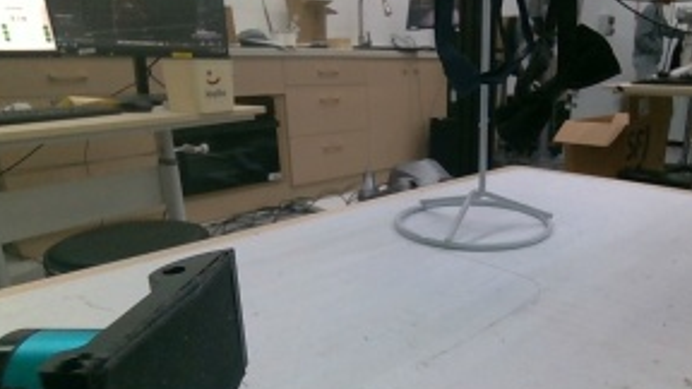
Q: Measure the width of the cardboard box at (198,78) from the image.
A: 0.2 metres.
